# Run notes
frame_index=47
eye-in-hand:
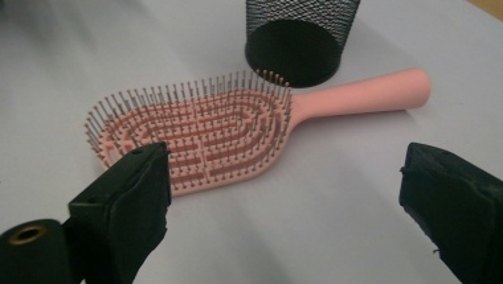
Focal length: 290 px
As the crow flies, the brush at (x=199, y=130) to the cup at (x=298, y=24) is 9.4cm.
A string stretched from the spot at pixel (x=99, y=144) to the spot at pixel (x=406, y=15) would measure 30.1cm.
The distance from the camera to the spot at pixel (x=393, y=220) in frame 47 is 17.0cm.
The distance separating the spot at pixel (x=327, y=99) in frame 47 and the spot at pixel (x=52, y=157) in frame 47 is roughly 18.5cm.
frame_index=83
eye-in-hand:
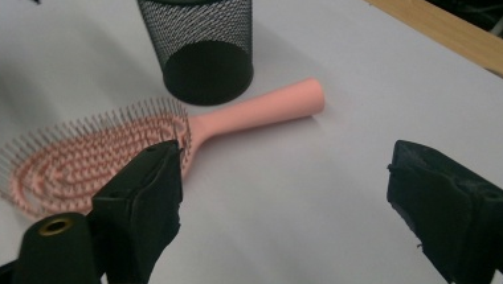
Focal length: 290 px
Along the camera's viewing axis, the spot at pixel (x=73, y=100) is 24.8cm out.
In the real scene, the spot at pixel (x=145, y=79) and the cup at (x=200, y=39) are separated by 9.3cm, point to point.
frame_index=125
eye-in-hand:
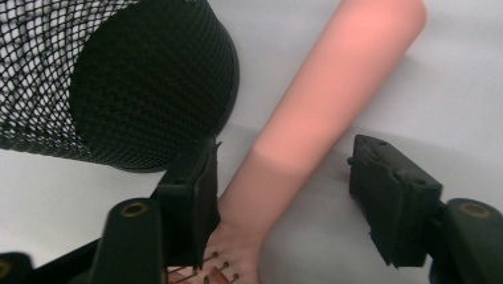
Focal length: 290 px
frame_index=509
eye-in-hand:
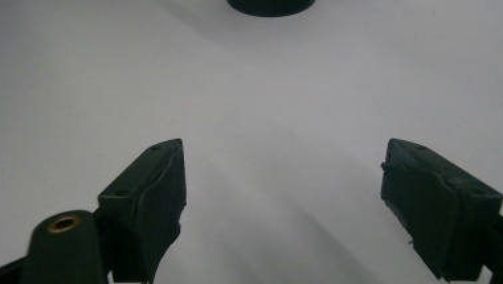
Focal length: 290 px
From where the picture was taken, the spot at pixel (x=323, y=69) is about 19.0cm away.
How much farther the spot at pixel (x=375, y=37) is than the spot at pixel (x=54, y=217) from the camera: 14.5cm.
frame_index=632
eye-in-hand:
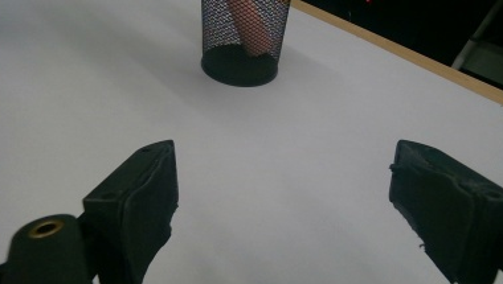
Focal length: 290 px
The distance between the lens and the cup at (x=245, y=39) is 25.1cm.
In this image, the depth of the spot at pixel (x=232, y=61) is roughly 26.6cm.
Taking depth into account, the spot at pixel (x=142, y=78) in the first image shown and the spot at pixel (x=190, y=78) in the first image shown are 3.7cm apart.
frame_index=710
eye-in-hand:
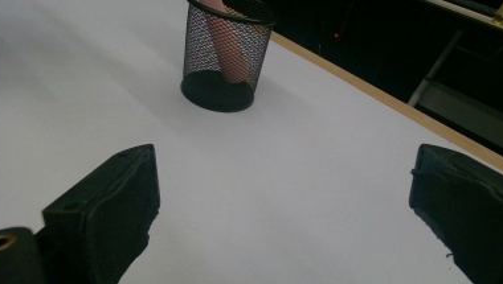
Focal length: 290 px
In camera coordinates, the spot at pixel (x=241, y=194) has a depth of 21.7cm.
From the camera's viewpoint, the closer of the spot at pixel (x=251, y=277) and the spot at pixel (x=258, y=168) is the spot at pixel (x=251, y=277).
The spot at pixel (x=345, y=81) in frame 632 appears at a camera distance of 31.6cm.
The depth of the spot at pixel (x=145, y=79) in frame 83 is 26.2cm.
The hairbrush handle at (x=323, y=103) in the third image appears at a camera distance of 9.0cm.
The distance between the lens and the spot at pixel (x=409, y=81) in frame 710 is 150.5cm.
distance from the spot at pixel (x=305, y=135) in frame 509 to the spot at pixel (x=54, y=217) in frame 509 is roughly 11.8cm
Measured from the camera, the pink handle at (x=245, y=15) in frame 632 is 23.6cm away.
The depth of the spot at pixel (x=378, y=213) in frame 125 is 7.7cm.
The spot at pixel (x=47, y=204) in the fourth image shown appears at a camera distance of 13.9cm.
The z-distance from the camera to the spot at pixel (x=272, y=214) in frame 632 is 18.2cm.
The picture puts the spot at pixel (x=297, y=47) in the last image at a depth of 57.2cm.
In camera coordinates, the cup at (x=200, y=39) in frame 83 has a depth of 19.4cm.
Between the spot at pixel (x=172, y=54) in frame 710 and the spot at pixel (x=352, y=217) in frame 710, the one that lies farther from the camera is the spot at pixel (x=172, y=54) in frame 710.
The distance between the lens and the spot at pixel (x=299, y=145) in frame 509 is 15.2cm.
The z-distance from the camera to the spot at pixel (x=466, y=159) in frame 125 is 9.9cm.
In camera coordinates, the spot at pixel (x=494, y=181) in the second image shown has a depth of 20.8cm.
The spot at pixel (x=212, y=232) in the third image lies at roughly 8.5cm from the camera.
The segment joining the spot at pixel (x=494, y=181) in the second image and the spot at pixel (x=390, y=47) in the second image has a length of 15.7cm.
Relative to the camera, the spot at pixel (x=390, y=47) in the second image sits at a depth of 29.1cm.
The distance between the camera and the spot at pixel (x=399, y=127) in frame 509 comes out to 15.6cm.
